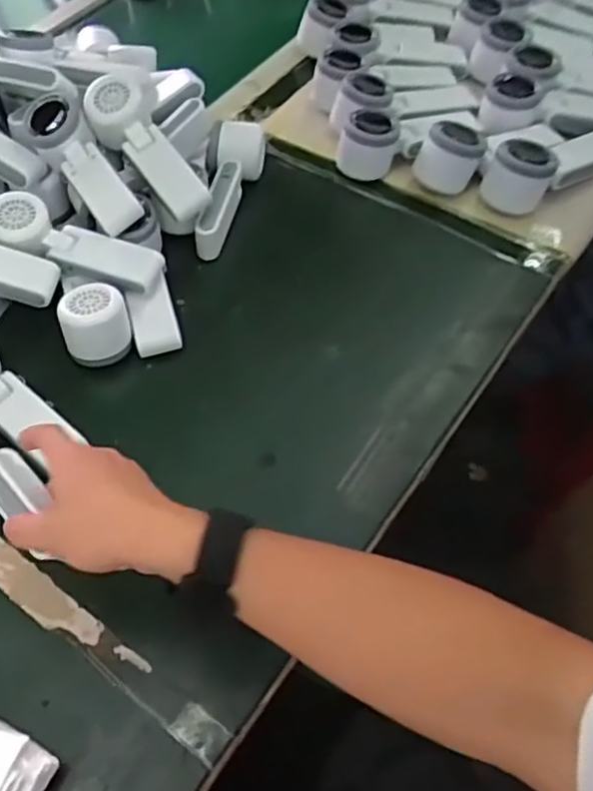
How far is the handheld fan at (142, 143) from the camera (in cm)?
64.8
